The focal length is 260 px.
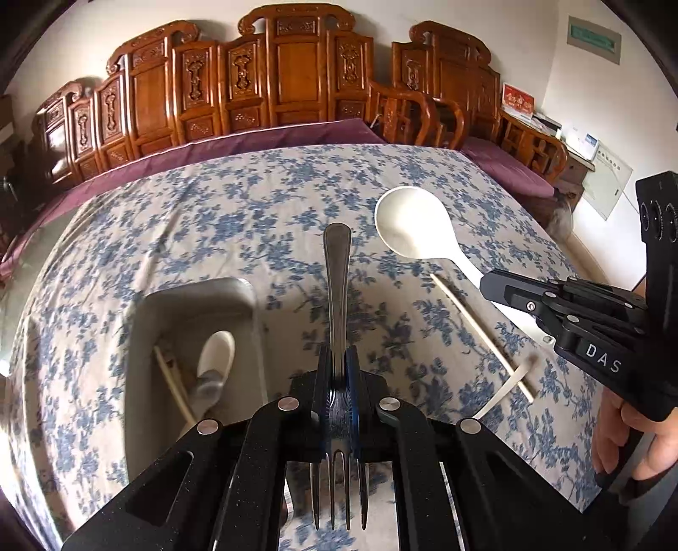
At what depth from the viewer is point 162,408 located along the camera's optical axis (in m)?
0.184

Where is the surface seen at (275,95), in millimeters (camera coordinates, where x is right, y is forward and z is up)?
(-281, 898, 858)

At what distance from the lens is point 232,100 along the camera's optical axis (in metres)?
0.864

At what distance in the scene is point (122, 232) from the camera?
13.42 inches

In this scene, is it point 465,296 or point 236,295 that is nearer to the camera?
point 236,295

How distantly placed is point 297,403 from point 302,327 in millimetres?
175

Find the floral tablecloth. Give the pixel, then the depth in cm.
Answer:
(212, 221), 35.5 cm

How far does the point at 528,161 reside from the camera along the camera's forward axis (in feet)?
3.191

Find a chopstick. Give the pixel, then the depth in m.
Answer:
(481, 333), 0.256 m

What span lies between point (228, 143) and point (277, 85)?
0.366m

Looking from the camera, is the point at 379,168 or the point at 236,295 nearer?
the point at 236,295

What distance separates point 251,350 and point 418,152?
0.598 meters

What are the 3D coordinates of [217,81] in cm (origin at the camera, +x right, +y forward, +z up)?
(-53.5, 78.4, 91.7)

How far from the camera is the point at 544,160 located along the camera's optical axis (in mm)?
887

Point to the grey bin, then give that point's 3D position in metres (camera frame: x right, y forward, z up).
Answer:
(198, 314), at (-0.142, 0.237, -0.026)

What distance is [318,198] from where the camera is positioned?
397 millimetres

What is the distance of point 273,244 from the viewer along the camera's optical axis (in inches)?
12.81

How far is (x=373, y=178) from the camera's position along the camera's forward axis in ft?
1.487

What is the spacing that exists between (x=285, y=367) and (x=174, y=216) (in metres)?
0.326

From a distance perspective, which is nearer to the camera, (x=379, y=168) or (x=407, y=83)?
(x=379, y=168)
